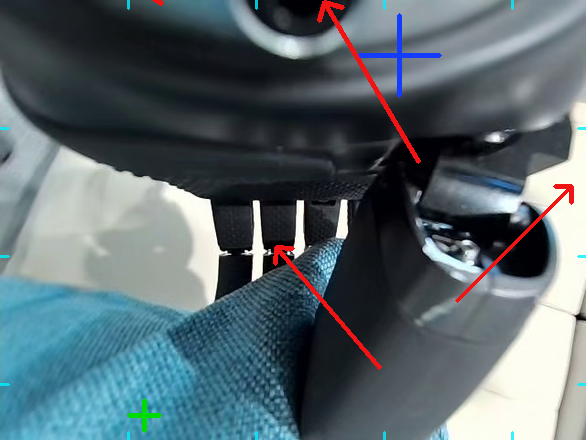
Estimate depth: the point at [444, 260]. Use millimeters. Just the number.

52

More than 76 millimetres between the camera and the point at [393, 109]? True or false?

False.

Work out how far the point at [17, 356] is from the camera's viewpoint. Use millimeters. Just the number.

80

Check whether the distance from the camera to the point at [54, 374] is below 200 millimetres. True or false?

True.

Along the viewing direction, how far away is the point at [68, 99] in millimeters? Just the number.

52

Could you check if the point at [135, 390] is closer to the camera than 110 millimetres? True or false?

True.

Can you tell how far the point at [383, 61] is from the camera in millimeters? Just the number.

46

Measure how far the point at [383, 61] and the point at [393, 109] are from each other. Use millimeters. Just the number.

8

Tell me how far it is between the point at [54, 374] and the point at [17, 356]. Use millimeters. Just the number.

16

